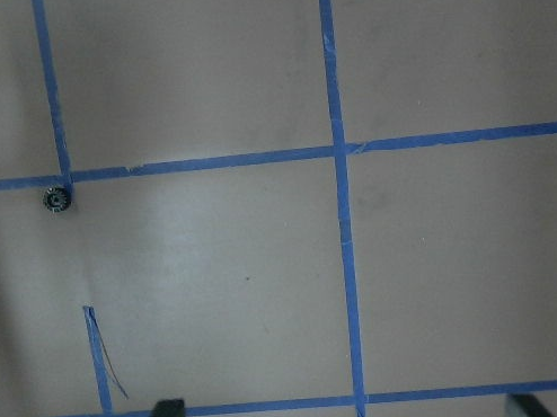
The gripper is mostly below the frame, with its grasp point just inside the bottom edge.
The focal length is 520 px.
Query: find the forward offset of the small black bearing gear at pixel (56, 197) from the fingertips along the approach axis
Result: 31.4 centimetres
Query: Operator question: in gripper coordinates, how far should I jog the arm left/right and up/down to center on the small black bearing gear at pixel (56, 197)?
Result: left: 23.3 centimetres / up: 4.3 centimetres
